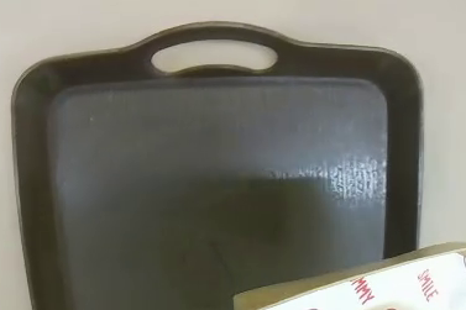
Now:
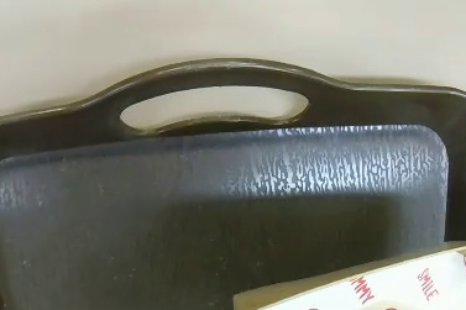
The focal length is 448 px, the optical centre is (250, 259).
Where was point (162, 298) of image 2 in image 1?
[169, 193]
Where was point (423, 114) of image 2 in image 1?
[361, 69]
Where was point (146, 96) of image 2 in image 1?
[169, 45]
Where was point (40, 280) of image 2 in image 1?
[81, 175]
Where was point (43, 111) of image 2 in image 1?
[101, 52]
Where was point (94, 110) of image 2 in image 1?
[133, 54]
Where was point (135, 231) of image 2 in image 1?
[154, 142]
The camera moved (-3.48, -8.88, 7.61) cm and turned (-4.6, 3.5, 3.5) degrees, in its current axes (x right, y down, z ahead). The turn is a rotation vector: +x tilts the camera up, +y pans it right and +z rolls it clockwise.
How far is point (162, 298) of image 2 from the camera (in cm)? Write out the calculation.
Same point in image 1: (169, 193)
Lens distortion: small
Corrected for the turn = (169, 193) rotated by (4.6, -3.5, -3.5) degrees = (134, 161)
Disparity in y = 161 - 298 = -137 px
Pixels from centre = 161 - 259 = -98 px
Depth = (focal length · move down - pixels from centre · move ahead) / disparity = (448 · (-8.88) - (-98) · 7.61) / (-137) = (-3978.24 - (-745.78)) / (-137) = -3232.46 / (-137) = 23.6 cm
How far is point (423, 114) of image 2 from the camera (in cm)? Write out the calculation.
Same point in image 1: (361, 69)
Lens distortion: too large to triangulate
Depth ≈ 21.3 cm
